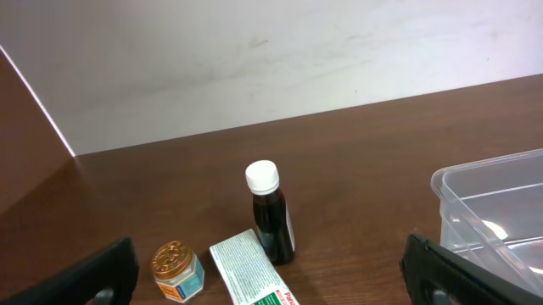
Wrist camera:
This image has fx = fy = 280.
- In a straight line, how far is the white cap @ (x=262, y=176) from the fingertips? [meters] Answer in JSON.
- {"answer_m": 0.155}
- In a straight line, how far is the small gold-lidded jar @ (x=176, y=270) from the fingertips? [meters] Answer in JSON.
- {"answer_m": 0.201}
